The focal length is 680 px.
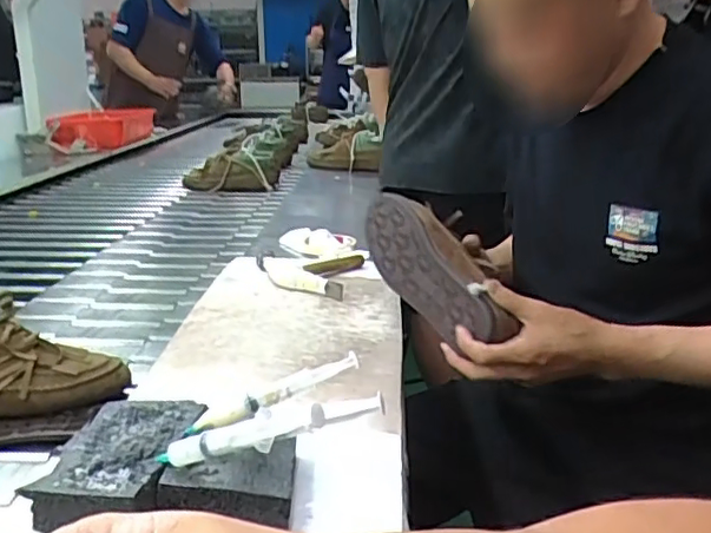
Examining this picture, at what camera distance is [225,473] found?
18.21 inches

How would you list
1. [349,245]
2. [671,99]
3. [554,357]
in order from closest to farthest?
[554,357], [671,99], [349,245]

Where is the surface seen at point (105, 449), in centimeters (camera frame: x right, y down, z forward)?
(-18.1, 13.3, 49.3)

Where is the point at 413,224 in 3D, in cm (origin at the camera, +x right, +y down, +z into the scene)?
(6.6, -4.8, 77.8)

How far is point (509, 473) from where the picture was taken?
0.827m

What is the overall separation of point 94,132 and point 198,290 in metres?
1.659

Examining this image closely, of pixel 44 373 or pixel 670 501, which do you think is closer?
pixel 670 501

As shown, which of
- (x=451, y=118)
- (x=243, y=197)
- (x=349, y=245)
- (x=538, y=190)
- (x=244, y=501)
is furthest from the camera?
(x=243, y=197)

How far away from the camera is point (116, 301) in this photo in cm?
104.2

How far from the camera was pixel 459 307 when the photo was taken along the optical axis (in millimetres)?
702

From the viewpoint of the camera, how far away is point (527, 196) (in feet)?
2.818

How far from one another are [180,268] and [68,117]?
1685 mm

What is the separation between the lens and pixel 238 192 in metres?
1.841

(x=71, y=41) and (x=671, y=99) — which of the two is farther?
(x=71, y=41)

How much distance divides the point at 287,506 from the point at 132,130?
2406mm

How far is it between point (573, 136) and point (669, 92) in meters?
0.111

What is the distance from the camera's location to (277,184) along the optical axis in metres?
1.944

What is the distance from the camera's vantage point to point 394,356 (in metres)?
0.720

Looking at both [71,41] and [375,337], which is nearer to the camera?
[375,337]

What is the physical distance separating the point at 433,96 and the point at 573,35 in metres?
0.774

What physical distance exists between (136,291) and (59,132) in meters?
1.652

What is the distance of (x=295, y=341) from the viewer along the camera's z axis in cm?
75.4

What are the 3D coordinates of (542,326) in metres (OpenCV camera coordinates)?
(0.184, 0.059, 0.670)
